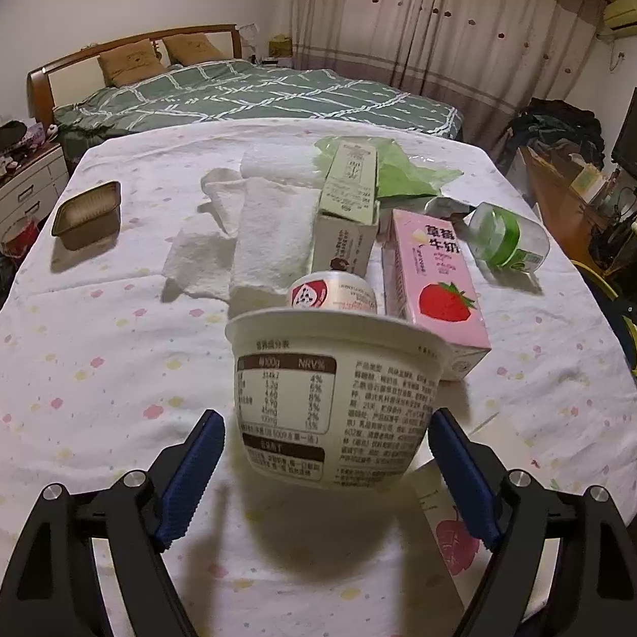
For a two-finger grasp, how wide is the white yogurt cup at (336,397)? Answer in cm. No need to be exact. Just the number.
7
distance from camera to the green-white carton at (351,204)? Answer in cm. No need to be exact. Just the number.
15
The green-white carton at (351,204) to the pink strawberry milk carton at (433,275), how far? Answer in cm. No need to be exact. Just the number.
7
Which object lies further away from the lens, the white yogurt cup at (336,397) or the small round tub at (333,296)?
small round tub
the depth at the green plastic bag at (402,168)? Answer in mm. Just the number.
256
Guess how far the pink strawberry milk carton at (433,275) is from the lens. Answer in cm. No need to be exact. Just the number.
18
